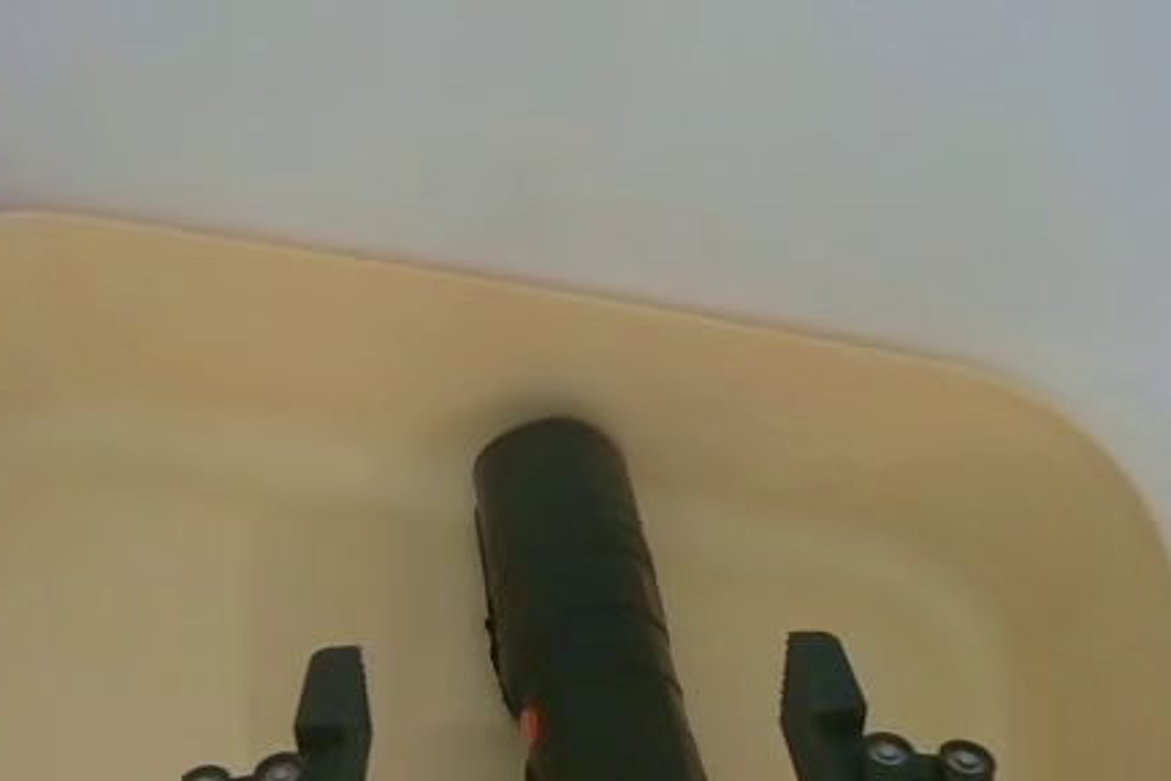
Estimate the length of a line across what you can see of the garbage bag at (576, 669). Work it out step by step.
Physical size ~ 4.4 cm
Opposite edges: (497, 682), (671, 654)
Size in pixels = sqrt((671 - 497)**2 + (682 - 654)**2) = 176 px
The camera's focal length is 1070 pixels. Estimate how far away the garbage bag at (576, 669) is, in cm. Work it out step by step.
Distance from the camera = focal length * physical size / size in pixels = 1070 * 4.4 / 176 = 26.8 cm
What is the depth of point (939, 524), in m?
0.329
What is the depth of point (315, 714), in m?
0.156
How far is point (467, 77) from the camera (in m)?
0.264
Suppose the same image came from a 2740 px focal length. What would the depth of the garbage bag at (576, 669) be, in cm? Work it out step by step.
Distance from the camera = focal length * physical size / size in pixels = 2740 * 4.4 / 176 = 68.5 cm
